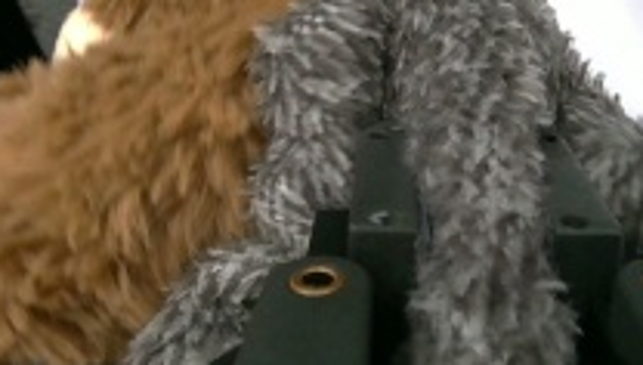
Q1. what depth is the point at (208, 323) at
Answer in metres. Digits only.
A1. 0.088

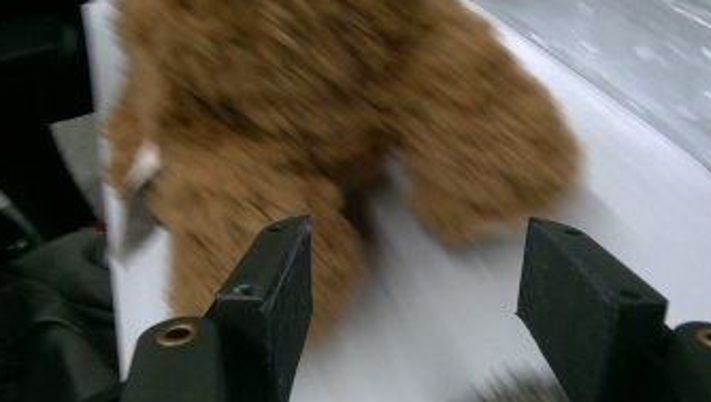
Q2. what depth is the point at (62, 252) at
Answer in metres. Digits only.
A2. 0.389

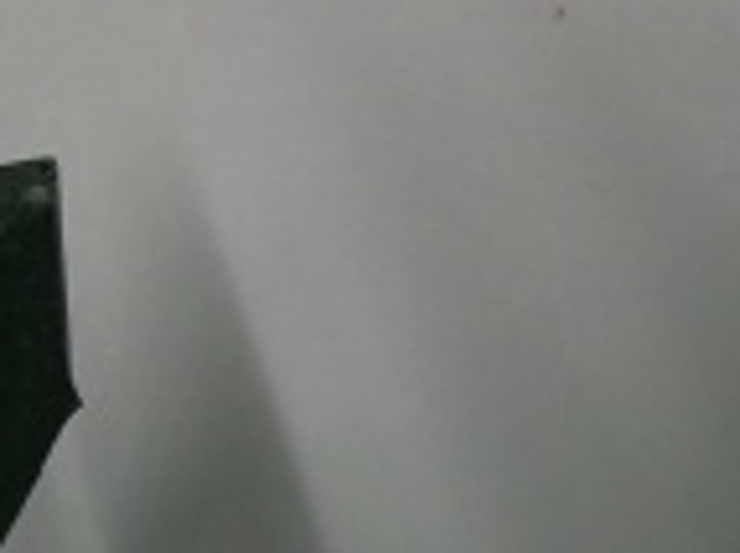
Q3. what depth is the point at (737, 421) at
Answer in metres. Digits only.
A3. 0.113

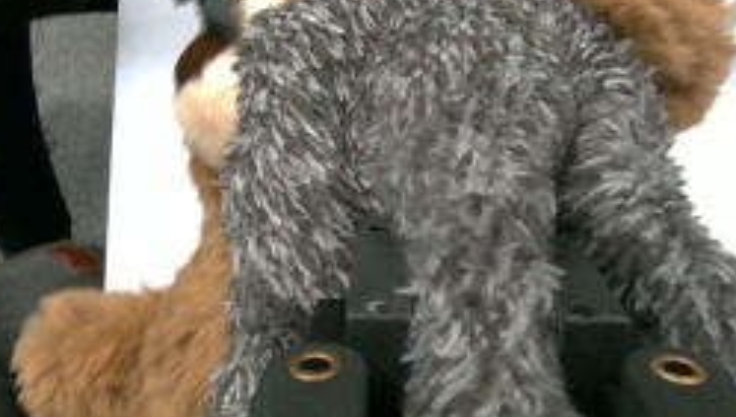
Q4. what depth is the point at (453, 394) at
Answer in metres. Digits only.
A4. 0.069

